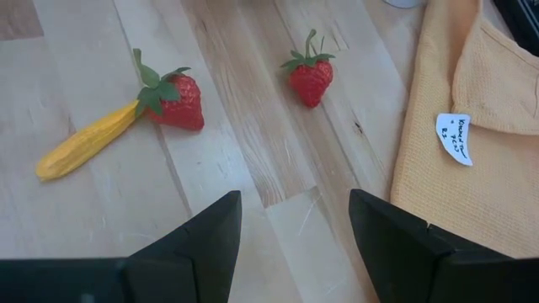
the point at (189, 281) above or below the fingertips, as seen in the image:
Below
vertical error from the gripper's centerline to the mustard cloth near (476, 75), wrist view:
Up 33 millimeters
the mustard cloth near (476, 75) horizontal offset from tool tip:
Right 195 millimeters
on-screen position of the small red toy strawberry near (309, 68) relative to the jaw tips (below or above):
Above
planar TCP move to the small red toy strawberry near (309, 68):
Right 16 millimeters, then up 44 millimeters
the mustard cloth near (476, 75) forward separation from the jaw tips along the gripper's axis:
187 millimeters
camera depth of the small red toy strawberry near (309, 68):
190 millimeters
